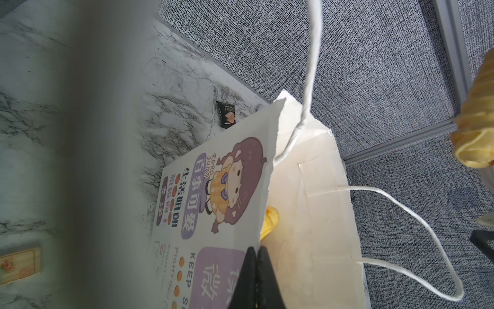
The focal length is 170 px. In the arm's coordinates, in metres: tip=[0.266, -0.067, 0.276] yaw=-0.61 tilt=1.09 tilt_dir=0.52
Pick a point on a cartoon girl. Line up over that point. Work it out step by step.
Cartoon girl: pixel (230, 188)
Going straight down, the gripper lands at: (226, 256)
Offset right in the image ≈ 0.004 m
Offset up in the image ≈ 0.044 m
Image right, in the arm's axes = (cos(yaw), sin(yaw)) = (cos(-0.61), sin(-0.61)) = (0.820, -0.573)
Image up, in the arm's axes = (-sin(yaw), cos(yaw)) = (0.573, 0.820)
Move = offset right × image right + offset up × image up = 0.004 × (0.820, -0.573) + 0.044 × (0.573, 0.820) = (0.028, 0.034) m
New position = tip + move = (0.266, -0.067) + (0.028, 0.034) = (0.294, -0.033) m
Distance to move = √(0.028² + 0.034²) = 0.044 m
Lined up before the move (within 0.02 m)? 0.044 ≥ 0.02, so no
